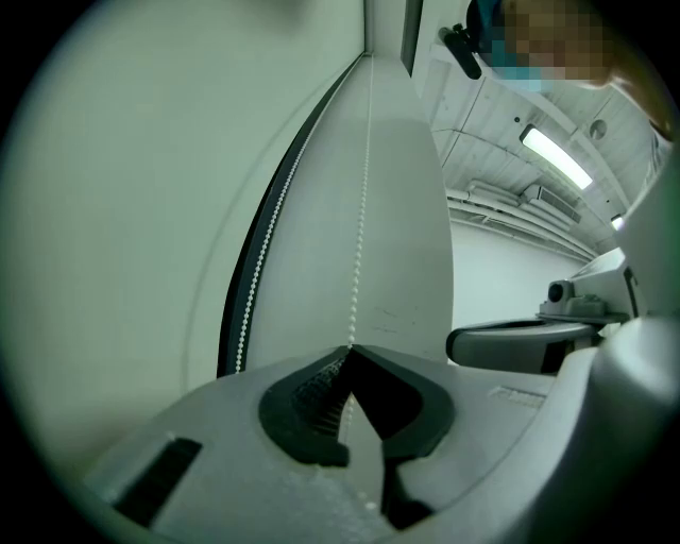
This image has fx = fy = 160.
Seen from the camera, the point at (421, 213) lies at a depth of 18 centimeters.
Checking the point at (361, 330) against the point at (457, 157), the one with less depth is the point at (361, 330).
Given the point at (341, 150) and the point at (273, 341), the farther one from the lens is the point at (341, 150).
